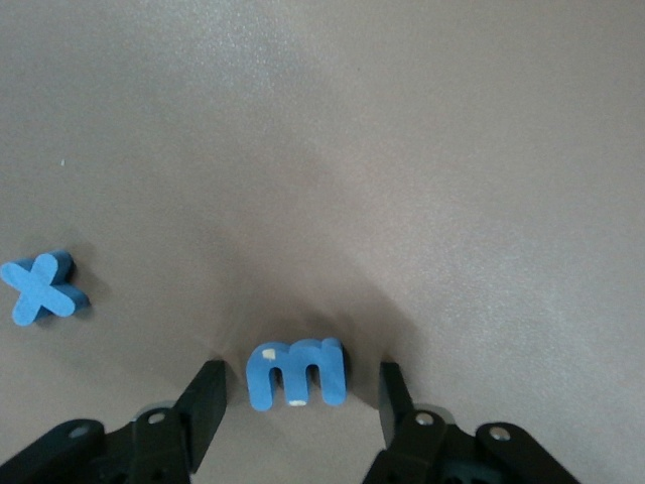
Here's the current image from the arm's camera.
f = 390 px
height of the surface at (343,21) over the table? 0.0 centimeters.
